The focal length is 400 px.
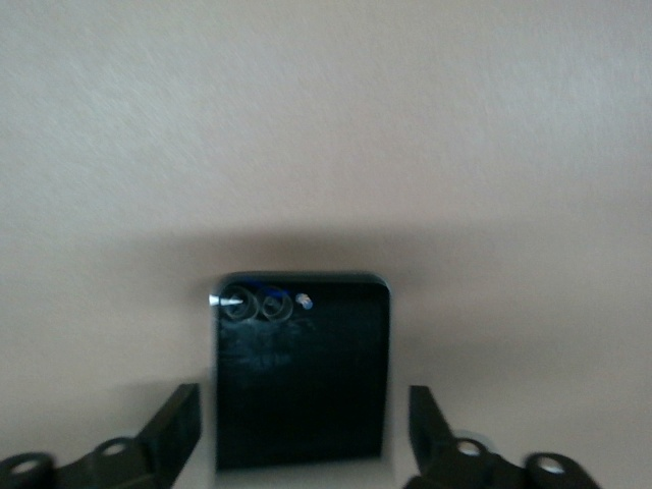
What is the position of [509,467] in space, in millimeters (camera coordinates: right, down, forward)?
(49, 59, 106)

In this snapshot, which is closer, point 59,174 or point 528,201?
point 59,174

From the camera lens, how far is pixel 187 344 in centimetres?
16.4

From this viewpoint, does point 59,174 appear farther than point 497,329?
No

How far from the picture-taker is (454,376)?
7.55 inches

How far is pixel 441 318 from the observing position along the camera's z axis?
185mm

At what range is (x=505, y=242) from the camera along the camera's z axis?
18.6 centimetres

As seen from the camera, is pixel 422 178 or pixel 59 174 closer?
pixel 59 174

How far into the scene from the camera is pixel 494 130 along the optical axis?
6.93 inches

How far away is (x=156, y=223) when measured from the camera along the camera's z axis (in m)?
0.154

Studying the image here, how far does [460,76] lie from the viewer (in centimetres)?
16.9

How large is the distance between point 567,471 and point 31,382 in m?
0.189

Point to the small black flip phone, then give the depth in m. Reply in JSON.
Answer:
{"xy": [302, 372], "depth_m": 0.153}

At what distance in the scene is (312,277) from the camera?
156 mm

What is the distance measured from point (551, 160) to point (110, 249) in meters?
0.196

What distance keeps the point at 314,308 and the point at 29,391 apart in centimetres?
12.1

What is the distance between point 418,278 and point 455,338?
37 mm

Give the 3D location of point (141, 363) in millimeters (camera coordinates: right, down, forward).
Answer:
(-77, 47, 161)
